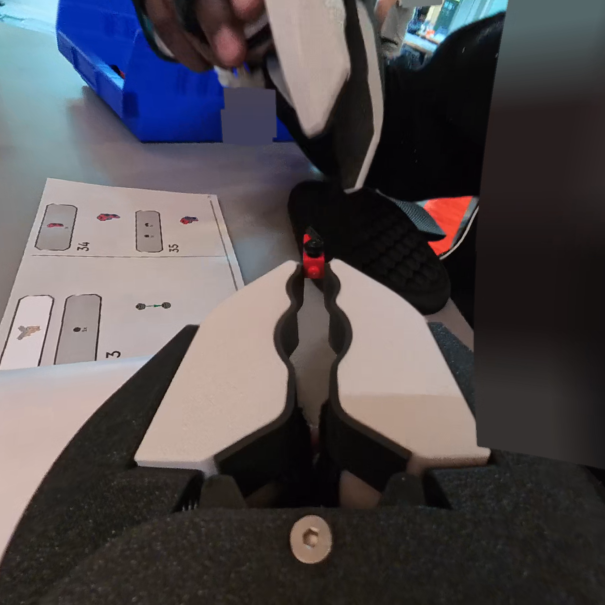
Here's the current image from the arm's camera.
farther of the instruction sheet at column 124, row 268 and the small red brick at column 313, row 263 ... The instruction sheet
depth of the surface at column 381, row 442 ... 6.7 cm
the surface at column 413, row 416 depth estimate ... 7.1 cm
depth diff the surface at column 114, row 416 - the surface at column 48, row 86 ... -34.8 cm
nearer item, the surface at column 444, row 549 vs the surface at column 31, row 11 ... The surface at column 444, row 549
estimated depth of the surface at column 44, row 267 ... 21.9 cm
